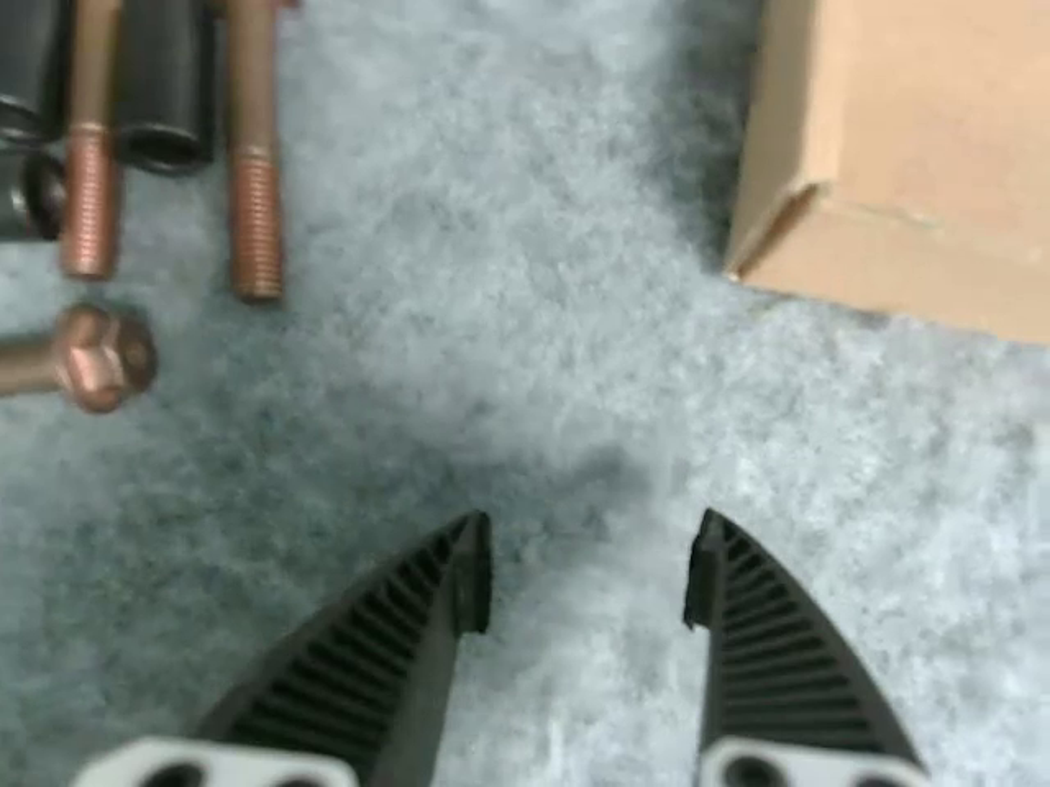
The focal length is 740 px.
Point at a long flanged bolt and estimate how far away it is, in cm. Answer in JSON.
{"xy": [100, 356], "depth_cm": 12.7}
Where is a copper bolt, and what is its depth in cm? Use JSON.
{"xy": [256, 254], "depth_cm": 13.9}
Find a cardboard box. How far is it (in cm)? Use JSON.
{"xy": [894, 171], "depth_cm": 15.4}
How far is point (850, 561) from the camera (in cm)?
13.9
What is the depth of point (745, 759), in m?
0.073
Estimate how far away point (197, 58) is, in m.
0.141
